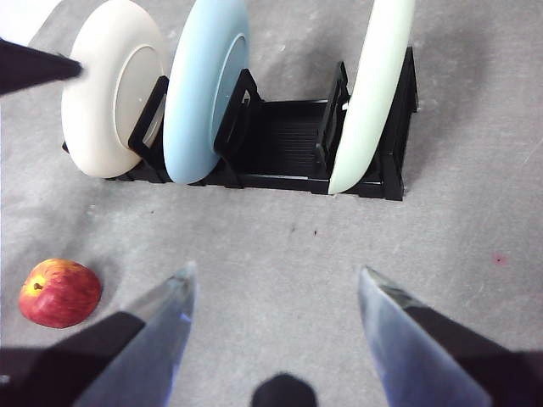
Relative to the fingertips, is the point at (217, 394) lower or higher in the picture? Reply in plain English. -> In the picture, the point at (217, 394) appears lower than the fingertips.
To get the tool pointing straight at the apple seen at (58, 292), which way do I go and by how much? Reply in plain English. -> To face the apple seen at (58, 292) head-on, the hand should translate 22.5 cm to the left and 15.7 cm down.
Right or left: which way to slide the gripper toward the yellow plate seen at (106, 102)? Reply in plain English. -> To line up with the yellow plate seen at (106, 102), the gripper must shift left.
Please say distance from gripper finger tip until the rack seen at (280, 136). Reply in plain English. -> The rack seen at (280, 136) lies roughly 33.7 cm from the fingertips.
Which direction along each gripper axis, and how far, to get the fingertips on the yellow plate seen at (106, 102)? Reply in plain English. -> Using the gripper's own axes, the move from the fingertips to the yellow plate seen at (106, 102) is 17.1 cm to the left, 2.7 cm up and 28.0 cm forward.
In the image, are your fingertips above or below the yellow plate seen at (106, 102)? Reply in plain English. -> In the image, the fingertips are below the yellow plate seen at (106, 102).
